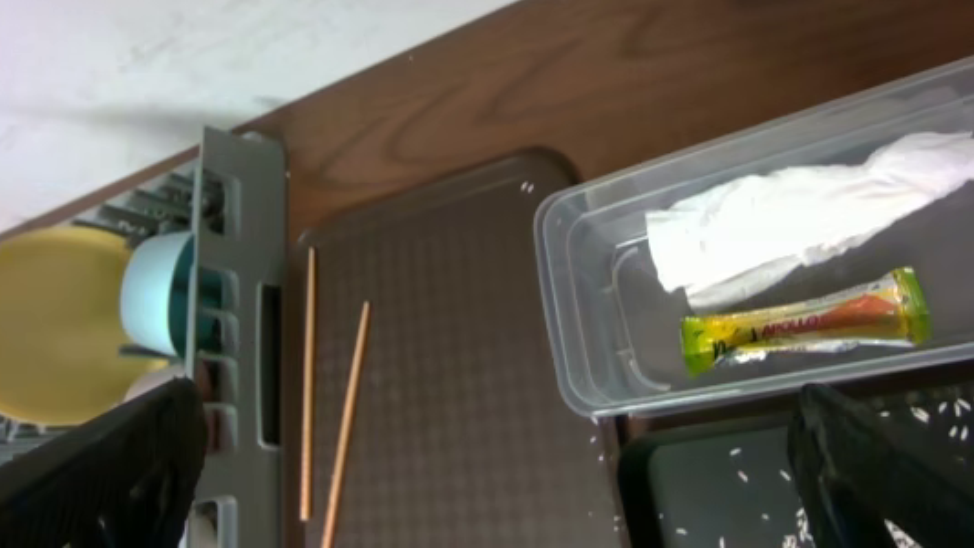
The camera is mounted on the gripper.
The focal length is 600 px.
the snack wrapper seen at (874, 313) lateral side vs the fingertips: right
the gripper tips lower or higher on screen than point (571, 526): higher
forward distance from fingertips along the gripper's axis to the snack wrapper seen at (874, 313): 0.21 metres
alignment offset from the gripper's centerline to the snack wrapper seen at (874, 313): right: 0.22 metres and down: 0.12 metres
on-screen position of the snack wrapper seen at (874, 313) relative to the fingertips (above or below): above
